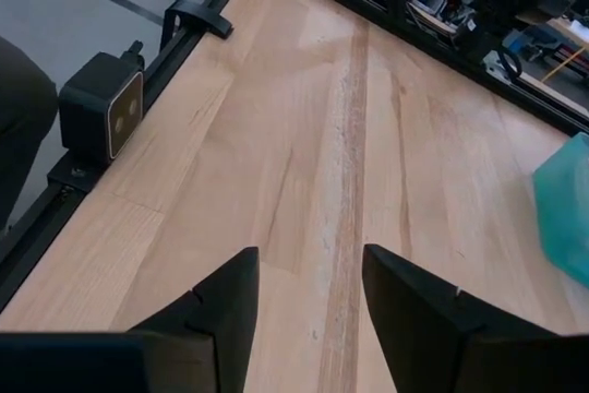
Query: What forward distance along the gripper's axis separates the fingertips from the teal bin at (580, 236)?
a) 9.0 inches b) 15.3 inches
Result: a)
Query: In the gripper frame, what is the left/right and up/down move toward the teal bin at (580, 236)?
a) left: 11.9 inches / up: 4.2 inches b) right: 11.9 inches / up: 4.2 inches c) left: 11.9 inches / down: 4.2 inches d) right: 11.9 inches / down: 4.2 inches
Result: d)
